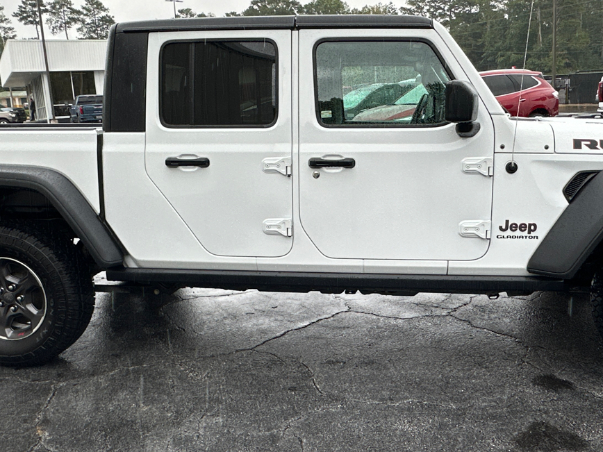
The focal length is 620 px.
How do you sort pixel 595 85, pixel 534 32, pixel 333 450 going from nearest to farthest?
pixel 333 450 → pixel 595 85 → pixel 534 32

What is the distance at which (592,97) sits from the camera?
105ft

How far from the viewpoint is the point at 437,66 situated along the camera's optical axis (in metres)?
3.19

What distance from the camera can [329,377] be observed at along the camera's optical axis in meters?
3.53

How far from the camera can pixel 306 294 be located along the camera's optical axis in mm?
5071

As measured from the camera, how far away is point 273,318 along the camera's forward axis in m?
4.53

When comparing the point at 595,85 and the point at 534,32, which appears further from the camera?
the point at 534,32

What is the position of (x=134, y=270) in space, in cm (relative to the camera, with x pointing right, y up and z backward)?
(-94, -25, -355)

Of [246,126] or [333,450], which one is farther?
[246,126]

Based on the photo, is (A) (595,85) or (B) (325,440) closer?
(B) (325,440)

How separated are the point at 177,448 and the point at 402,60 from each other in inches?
86.4

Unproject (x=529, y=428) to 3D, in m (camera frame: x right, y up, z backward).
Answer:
(1.08, -0.95, -2.92)

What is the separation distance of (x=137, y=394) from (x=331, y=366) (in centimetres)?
111

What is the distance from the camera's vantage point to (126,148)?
3397 millimetres

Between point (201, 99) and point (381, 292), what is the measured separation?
1.41 metres

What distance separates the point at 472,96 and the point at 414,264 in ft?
2.99

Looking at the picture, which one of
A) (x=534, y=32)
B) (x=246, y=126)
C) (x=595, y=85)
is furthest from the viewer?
(x=534, y=32)

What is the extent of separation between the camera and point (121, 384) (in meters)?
3.51

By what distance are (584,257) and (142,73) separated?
2473 mm

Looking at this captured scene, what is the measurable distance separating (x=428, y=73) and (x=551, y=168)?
0.79 m

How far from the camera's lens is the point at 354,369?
11.9 ft

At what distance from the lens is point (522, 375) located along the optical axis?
3.45 meters

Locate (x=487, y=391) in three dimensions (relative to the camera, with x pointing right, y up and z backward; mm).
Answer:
(988, -876, -3290)
